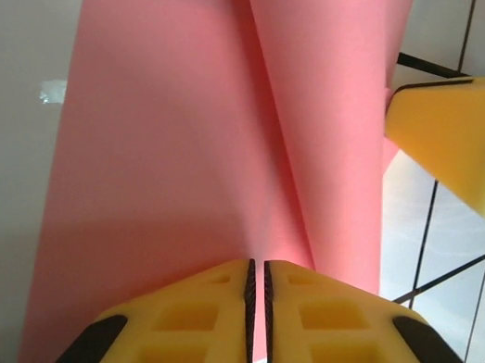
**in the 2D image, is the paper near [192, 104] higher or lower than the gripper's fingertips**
Higher

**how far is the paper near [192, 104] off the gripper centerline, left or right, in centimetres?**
Left: 1.5 centimetres

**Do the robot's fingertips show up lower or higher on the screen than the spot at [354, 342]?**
Higher

